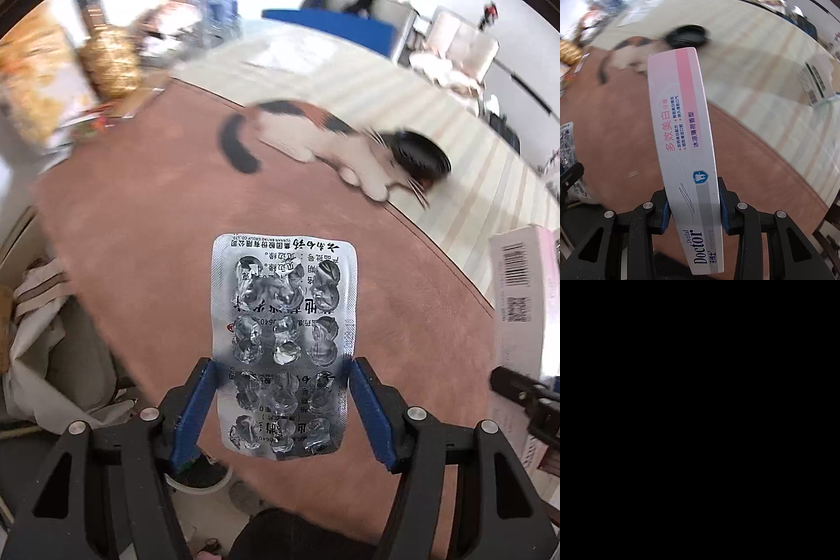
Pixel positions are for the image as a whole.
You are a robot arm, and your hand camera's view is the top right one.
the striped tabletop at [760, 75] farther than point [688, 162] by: 11.2 cm
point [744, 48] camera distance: 20.2 cm
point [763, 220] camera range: 6.4 cm
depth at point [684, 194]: 8.5 cm
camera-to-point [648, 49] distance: 22.8 cm
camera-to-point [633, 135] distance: 21.2 cm
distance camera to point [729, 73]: 20.1 cm
